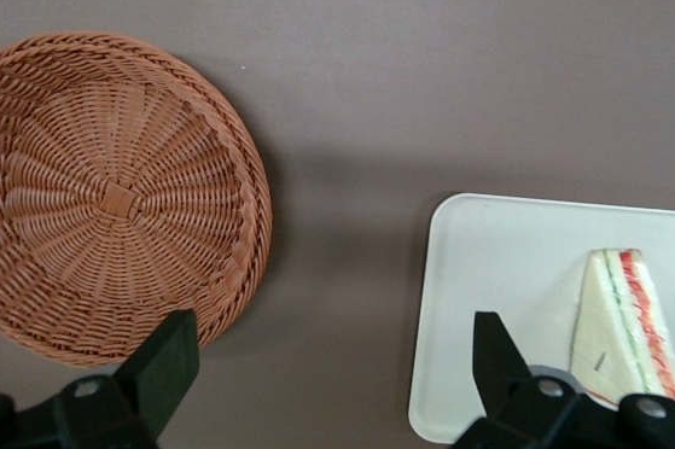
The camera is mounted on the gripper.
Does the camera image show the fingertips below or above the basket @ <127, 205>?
Below.
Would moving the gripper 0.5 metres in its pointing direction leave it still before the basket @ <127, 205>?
No.
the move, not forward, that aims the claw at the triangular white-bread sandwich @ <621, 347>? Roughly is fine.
Right by 0.23 metres and down by 0.14 metres.
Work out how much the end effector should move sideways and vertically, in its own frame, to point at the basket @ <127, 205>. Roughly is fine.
Left by 0.21 metres and down by 0.03 metres.
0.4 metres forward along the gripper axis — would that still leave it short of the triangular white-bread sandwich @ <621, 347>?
No.
